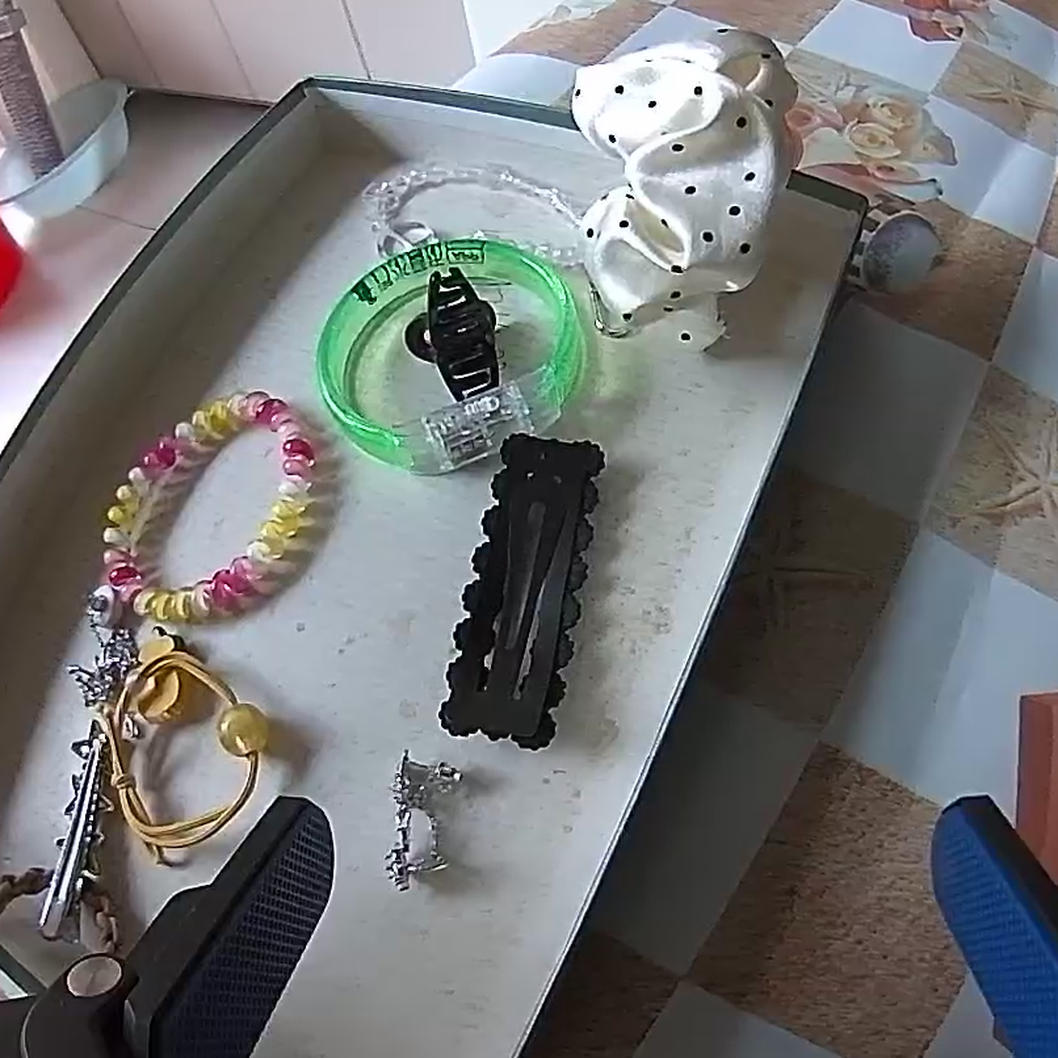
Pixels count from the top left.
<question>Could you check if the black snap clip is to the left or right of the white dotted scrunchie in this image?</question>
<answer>left</answer>
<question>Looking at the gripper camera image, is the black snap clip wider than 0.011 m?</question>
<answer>Yes.</answer>
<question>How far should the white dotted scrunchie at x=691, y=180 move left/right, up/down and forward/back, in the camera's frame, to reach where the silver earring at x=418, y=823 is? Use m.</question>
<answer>left by 0.066 / down by 0.153 / forward by 0.013</answer>
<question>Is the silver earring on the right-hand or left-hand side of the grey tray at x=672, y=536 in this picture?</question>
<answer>left</answer>
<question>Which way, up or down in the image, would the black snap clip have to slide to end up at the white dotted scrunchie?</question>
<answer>up</answer>
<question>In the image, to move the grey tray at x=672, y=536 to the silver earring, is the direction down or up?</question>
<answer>down</answer>
